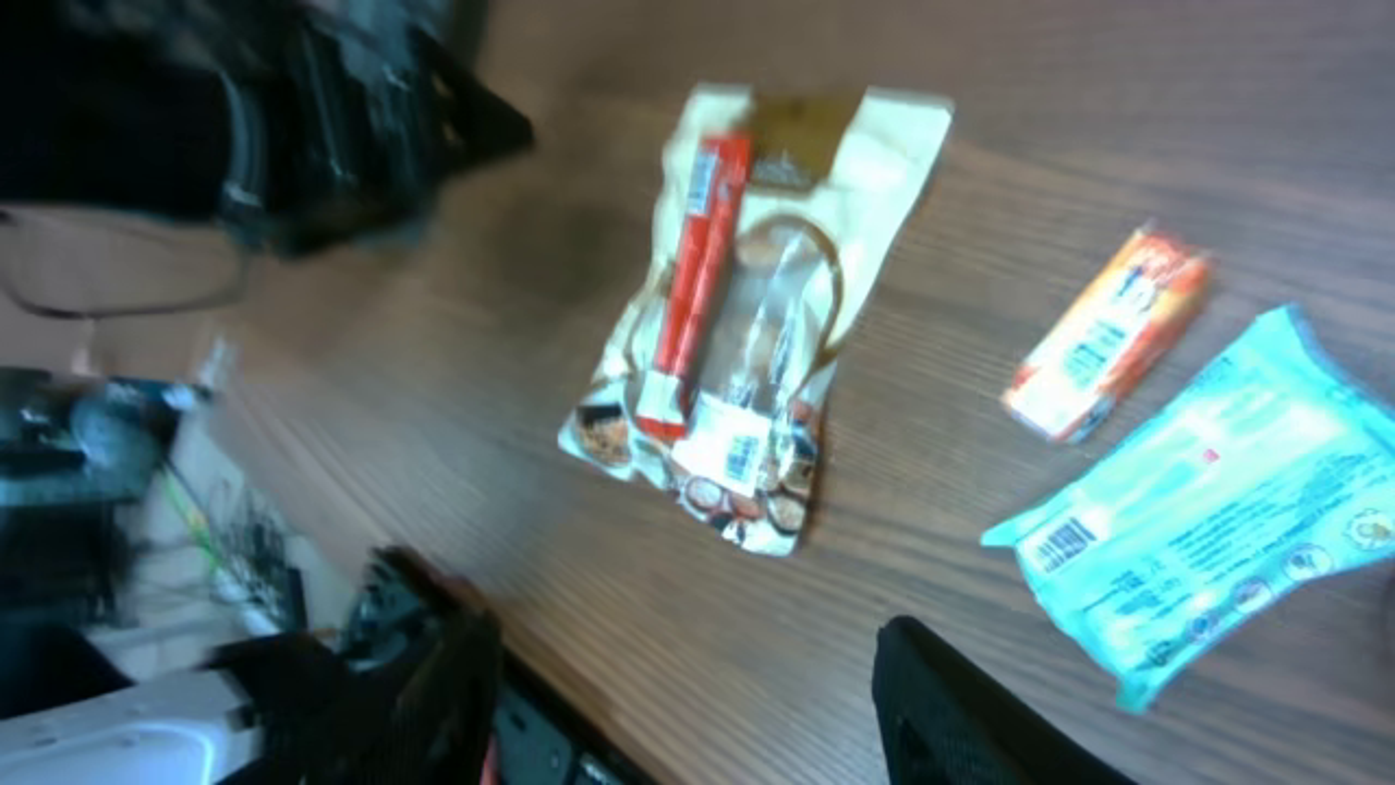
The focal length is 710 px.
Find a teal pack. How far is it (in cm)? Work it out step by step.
Location: (1236, 502)
Endpoints: (1072, 635), (1374, 398)
Apparent size = √((1374 - 1072)² + (635 - 398)²) = 384 px
Real size ≈ 12.4 cm
Distance from the camera = focal length · real size / apparent size = 710 · 12.4 / 384 = 22.9 cm
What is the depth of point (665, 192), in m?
0.415
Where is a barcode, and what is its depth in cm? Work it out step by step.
Location: (1069, 541)
Endpoints: (1037, 566), (1085, 528)
Apparent size = √((1085 - 1037)² + (566 - 528)²) = 61 px
Real size ≈ 2.3 cm
Distance from the camera = focal length · real size / apparent size = 710 · 2.3 / 61 = 26.8 cm
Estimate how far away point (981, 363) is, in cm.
30.8
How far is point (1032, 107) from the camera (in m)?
0.304
